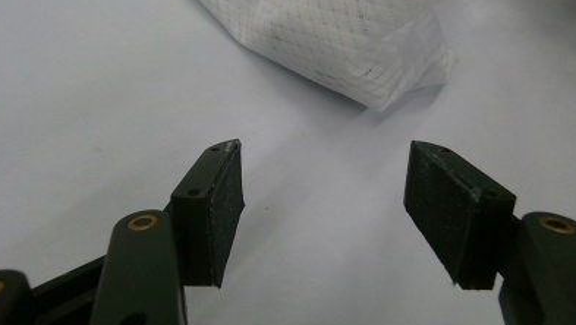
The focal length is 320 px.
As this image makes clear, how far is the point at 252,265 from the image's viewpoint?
0.447ft

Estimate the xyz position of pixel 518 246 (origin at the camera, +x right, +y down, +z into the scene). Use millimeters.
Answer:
(49, 18, 67)

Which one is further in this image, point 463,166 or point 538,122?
point 538,122

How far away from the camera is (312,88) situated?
181 millimetres

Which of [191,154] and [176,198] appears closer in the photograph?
[176,198]

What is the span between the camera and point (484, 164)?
18.4 cm

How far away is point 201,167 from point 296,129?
88mm

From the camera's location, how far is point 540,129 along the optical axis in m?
0.206

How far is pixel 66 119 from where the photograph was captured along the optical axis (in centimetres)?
14.7

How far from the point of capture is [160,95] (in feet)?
0.526

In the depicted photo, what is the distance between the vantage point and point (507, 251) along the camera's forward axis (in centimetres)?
7.0

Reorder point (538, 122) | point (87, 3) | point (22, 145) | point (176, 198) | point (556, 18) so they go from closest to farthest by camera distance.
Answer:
point (176, 198), point (22, 145), point (87, 3), point (538, 122), point (556, 18)

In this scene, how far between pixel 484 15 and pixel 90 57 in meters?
0.275

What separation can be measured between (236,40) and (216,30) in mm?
13

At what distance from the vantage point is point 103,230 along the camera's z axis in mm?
131

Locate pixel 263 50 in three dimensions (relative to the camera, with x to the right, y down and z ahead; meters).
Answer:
(-0.014, -0.063, 0.179)

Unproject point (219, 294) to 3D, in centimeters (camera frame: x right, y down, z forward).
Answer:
(-2.8, 5.4, 12.9)

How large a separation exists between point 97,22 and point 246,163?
113 mm

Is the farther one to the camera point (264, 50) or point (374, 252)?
point (264, 50)

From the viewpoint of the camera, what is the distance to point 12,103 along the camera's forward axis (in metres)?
0.145

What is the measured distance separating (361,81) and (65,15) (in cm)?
16.0

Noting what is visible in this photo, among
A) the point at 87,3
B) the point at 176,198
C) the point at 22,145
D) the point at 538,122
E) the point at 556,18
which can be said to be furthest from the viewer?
the point at 556,18

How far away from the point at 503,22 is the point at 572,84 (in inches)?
2.70
